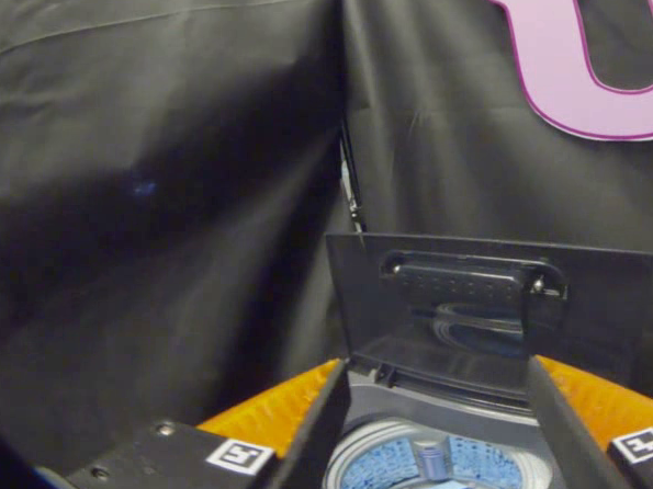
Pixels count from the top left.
Prompt: Taking depth into account, what's the distance between the spot at pixel (376, 391) and the spot at pixel (603, 292)? Answer in cm. Leave out the unit.
Response: 29.6

Prompt: If I drew a straight line from the washing machine lid at (486, 309) to the black cloth wall at (146, 139), how long would it be? Answer in cm. Leave out the unit.
Response: 44.3

Prompt: How far from the camera would you say the black cloth wall at (146, 139) is? Answer in cm. Leave out the unit.
Response: 39.4

Prompt: Please tell me the depth of the washing machine lid at (486, 309) as seen from the camera. Answer in cm. Leave out the unit.
Response: 30.3

Prompt: how far is it the spot at pixel (372, 353) to the spot at pixel (146, 220)
Answer in cm. Leave out the unit.
Response: 34.2

Prompt: I'm wondering how far the spot at pixel (614, 250) is from the spot at pixel (516, 226). Answer in cm. Leave out the unit.
Response: 26.5

